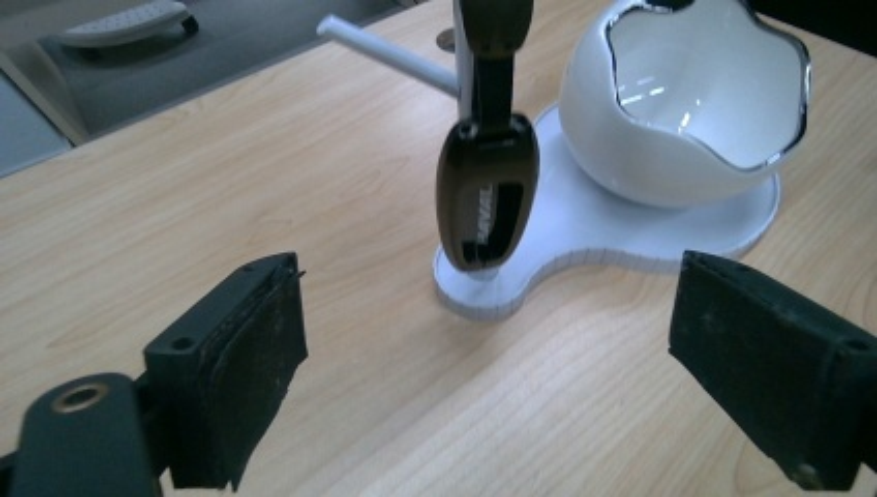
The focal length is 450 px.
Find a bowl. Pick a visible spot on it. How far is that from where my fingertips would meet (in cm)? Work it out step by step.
Where the fingertips would meet: at (479, 274), depth: about 11.2 cm
Bowl: at (685, 85), depth: about 29.9 cm
Ahead = object depth - fingertip depth = 29.9 - 11.2 = 18.7 cm
Right of the fingertips: about 15.7 cm
Down from the fingertips: about -11.5 cm
Straight-line distance = sqrt(ahead^2 + right^2 + down^2) = sqrt(18.7^2 + 15.7^2 + (-11.5)^2) = 27.0 cm
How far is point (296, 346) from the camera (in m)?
0.095
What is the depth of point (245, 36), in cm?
159.1
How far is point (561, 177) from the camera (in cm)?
30.2
